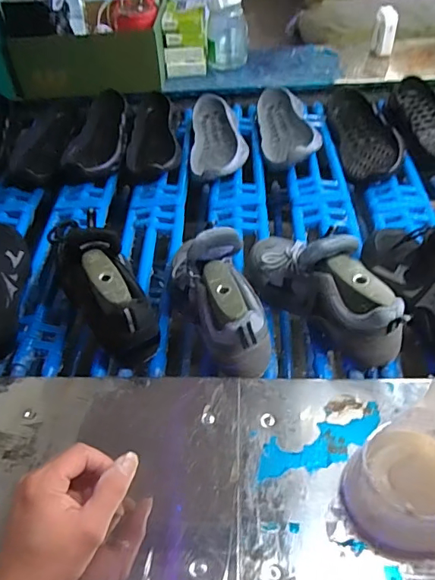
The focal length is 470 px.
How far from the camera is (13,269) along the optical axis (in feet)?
2.127

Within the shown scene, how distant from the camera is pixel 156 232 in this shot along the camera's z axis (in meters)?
0.779

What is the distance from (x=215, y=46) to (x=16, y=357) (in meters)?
0.912

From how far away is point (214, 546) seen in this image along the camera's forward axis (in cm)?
40.1

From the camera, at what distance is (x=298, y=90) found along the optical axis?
43.04 inches

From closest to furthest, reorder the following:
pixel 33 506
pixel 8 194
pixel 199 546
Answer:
pixel 33 506, pixel 199 546, pixel 8 194

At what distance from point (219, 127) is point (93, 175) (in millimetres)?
289

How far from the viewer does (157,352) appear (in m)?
0.592

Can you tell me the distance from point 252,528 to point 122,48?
994mm

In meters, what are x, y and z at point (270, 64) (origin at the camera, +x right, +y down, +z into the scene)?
(0.124, -0.531, 1.168)

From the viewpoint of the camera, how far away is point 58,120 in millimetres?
1016

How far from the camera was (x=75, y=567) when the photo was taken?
349 mm

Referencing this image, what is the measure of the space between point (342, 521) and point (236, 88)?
3.186ft

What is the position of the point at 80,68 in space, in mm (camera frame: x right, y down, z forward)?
(-301, -480, 1051)

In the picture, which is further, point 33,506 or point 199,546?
point 199,546

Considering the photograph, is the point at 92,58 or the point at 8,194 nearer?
the point at 8,194

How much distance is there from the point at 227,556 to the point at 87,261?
1.149 ft

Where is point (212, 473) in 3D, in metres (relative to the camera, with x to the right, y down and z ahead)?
(-0.005, 0.181, 0.451)

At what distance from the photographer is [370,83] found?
3.573 feet

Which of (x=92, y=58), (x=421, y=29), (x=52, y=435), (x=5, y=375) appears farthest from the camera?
(x=421, y=29)

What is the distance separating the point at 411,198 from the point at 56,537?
2.470 feet

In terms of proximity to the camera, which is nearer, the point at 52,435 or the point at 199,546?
the point at 199,546

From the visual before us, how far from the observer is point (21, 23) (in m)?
0.982
